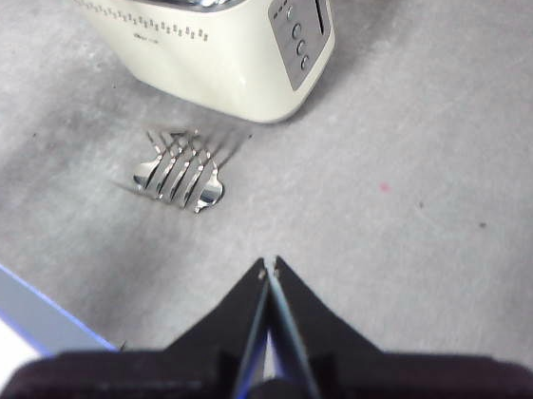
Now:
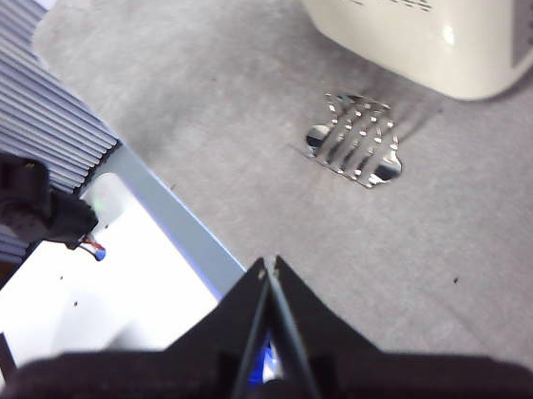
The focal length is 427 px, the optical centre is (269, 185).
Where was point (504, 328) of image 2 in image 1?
hidden
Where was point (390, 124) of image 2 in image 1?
[210, 153]
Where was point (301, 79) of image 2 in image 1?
[125, 124]
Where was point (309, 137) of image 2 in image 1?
[136, 176]
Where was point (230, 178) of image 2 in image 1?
[57, 229]
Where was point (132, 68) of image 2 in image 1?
out of view
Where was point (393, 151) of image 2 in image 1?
[215, 176]
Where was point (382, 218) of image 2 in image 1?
[211, 238]
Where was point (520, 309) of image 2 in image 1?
[333, 291]
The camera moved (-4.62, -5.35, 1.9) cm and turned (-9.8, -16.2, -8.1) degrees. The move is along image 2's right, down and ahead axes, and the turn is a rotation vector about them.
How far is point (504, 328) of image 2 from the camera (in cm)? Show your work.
Match in image 1: hidden, so can't triangulate
Estimated depth ≈ 34.2 cm
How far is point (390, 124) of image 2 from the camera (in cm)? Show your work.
Match in image 1: (210, 153)
Lens distortion: small
With the camera's turn undone = (210, 153) rotated by (9.8, 16.2, 8.1) degrees = (342, 78)
Parallax in x = 342 − 390 = -48 px
Pixels from centre = 342 − 269 = 73 px
Depth = (focal length × move right − pixels from centre × move ahead) / parallax = (427 × (-4.62) − 73 × 1.9) / (-48) = (-1972.74 − 138.7) / (-48) = -2111.44 / (-48) = 44.0 cm
